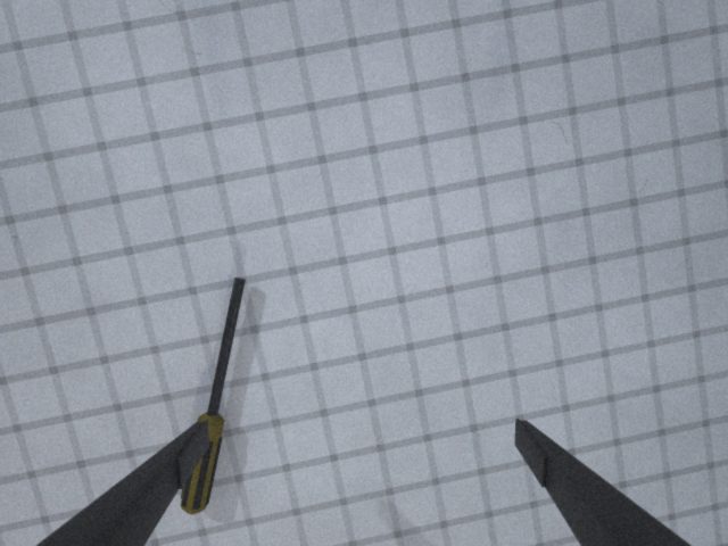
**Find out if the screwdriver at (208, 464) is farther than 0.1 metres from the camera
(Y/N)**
Y

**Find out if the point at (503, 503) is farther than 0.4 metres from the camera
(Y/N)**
N

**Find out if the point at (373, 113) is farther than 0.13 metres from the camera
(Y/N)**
Y

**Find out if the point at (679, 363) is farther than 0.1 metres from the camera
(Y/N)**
Y

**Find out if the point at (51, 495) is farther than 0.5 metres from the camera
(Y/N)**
N

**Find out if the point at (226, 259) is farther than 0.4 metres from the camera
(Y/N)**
N

